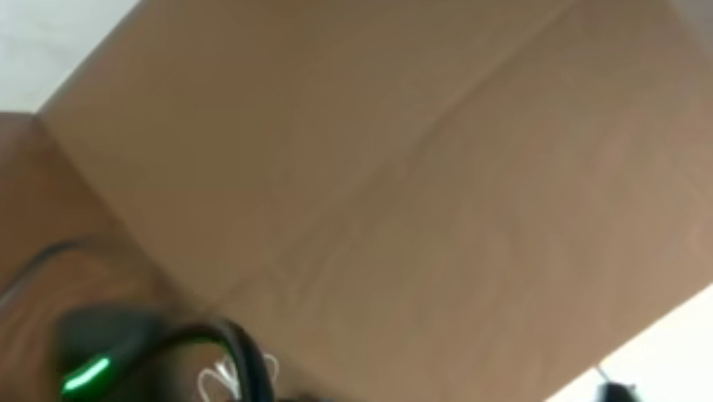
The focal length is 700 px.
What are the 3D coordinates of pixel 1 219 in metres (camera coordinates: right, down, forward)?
(-0.433, 0.022, 0.807)

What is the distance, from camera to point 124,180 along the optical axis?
105.9 centimetres

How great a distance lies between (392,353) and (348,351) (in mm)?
64

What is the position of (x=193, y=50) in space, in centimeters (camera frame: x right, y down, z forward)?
(-24.1, -22.0, 101.8)

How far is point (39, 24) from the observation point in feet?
2.870

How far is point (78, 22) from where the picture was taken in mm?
944

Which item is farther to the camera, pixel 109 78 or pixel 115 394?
pixel 109 78

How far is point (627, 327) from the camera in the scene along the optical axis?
1001 mm

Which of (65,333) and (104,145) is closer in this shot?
(65,333)

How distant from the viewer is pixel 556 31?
0.960 meters

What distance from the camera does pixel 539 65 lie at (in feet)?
3.175

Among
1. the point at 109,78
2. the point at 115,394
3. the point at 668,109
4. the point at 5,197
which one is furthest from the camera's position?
the point at 109,78

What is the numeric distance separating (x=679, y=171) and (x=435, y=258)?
1.086 feet

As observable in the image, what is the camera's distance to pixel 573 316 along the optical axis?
1007mm

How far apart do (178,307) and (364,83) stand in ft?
1.400

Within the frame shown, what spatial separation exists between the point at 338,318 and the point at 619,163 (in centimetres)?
43.9

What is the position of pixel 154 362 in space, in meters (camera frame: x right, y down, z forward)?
(-0.103, 0.082, 0.343)

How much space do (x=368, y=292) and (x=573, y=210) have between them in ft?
0.994

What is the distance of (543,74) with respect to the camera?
3.176 feet

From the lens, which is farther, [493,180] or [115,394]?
[493,180]

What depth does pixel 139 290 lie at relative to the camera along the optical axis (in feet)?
3.180

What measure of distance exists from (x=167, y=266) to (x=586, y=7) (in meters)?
0.692

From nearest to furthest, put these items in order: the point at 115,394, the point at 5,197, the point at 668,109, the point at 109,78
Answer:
the point at 115,394 → the point at 5,197 → the point at 668,109 → the point at 109,78
